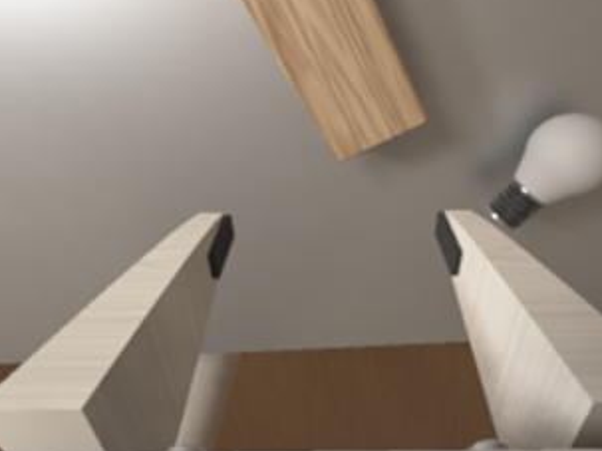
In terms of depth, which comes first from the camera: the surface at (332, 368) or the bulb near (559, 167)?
That would be the bulb near (559, 167).
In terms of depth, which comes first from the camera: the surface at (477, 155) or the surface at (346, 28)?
That would be the surface at (346, 28).
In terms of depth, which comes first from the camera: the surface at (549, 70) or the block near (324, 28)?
That would be the block near (324, 28).
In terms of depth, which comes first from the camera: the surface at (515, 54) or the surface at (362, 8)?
That would be the surface at (362, 8).
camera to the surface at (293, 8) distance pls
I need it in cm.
Approximately 17.8cm.
